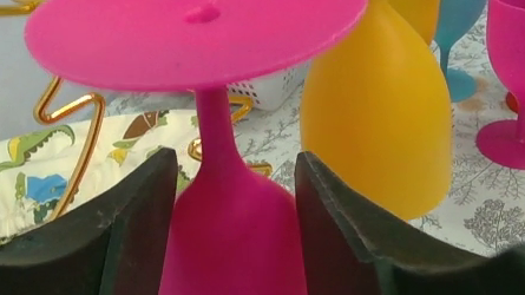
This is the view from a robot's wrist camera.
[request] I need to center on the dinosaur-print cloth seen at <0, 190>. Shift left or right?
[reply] left
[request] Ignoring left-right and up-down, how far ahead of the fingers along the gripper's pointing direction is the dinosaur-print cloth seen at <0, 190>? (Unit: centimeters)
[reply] ~14.2 cm
